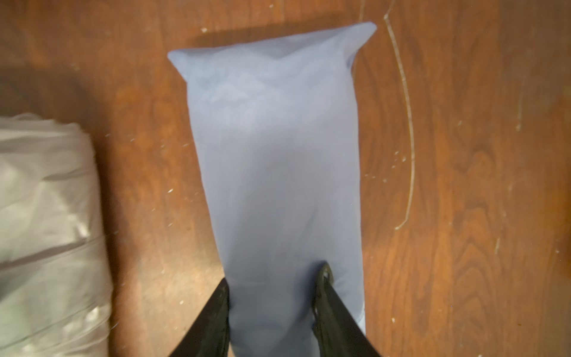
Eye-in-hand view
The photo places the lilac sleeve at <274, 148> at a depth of 4.0 in.
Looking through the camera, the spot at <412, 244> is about 5.1 in away.
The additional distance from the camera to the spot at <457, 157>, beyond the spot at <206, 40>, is 0.9 in.
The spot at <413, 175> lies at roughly 4.9 in from the camera.
